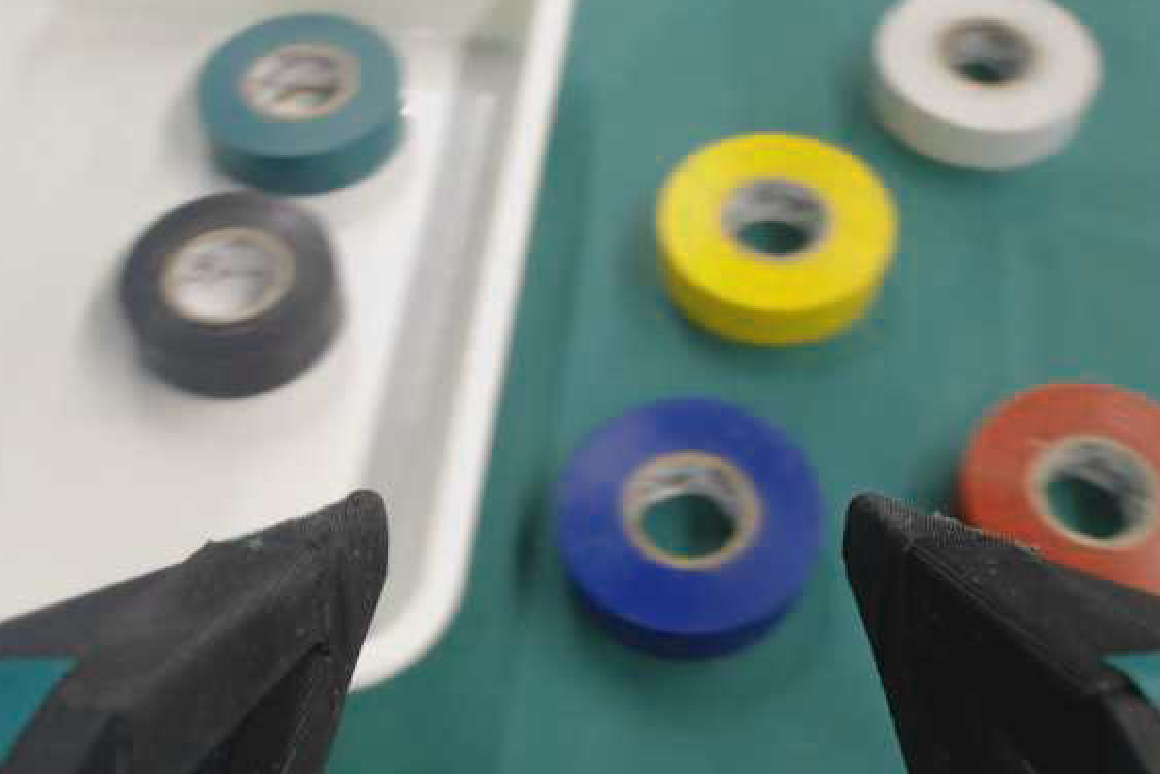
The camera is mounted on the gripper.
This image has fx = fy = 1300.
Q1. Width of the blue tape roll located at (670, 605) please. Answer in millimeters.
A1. roughly 75 mm

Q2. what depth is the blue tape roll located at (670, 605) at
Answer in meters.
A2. roughly 0.345 m

